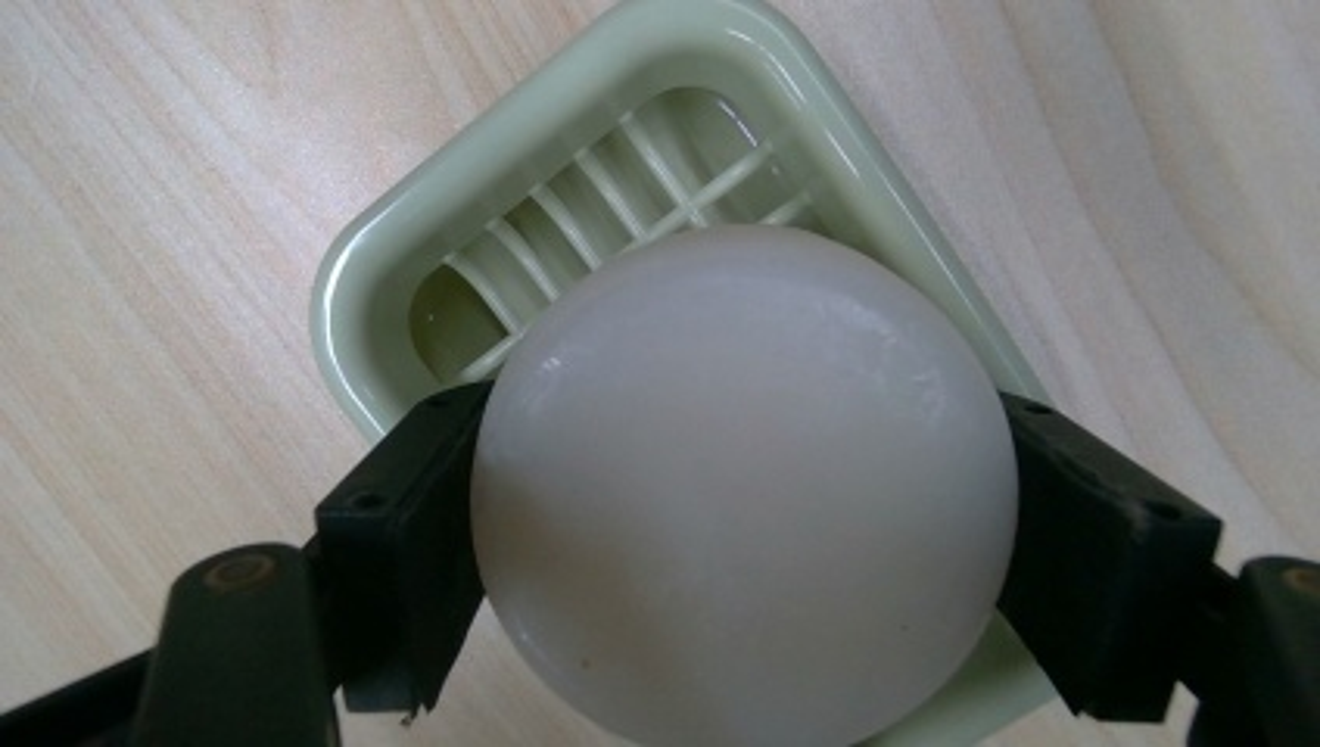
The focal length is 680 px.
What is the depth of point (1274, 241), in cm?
11.9
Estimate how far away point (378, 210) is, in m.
0.092
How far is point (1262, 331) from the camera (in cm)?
12.2
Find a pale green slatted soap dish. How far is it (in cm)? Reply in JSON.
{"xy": [686, 126], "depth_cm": 11.5}
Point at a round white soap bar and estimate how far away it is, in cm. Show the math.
Position in the image: (745, 477)
Opposite edges: (474, 487), (1016, 487)
Size in pixels = 1016 - 474 = 542 px
True size ≈ 6.1 cm
Depth = focal length × true size / size in pixels = 680 × 6.1 / 542 = 7.7 cm
